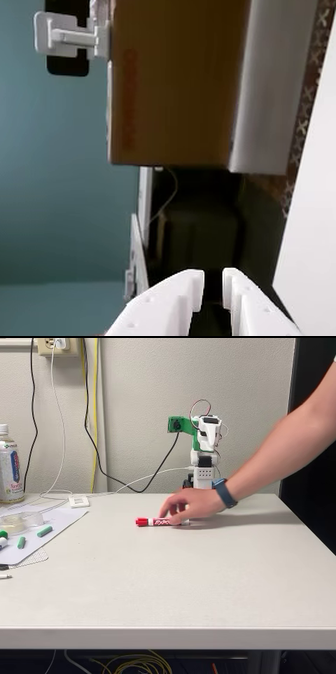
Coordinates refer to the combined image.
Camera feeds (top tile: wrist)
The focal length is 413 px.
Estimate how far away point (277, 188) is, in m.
0.995
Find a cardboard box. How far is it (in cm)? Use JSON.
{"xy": [177, 46], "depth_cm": 79.9}
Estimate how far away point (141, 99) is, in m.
0.836
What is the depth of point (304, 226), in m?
0.489
